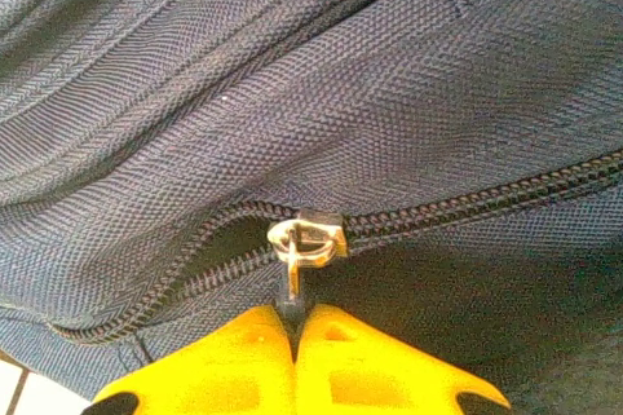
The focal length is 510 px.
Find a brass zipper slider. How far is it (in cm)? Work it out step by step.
Pixel: (297, 239)
Opposite edges: (282, 260), (344, 238)
Apparent size = sqrt((344 - 282)^2 + (260 - 238)^2) = 66 px
Physical size: about 1.3 cm
Distance from the camera = focal length * physical size / apparent size = 510 * 1.3 / 66 = 10.0 cm
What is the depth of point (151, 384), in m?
0.065
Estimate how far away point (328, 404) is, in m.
0.060
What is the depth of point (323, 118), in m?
0.085
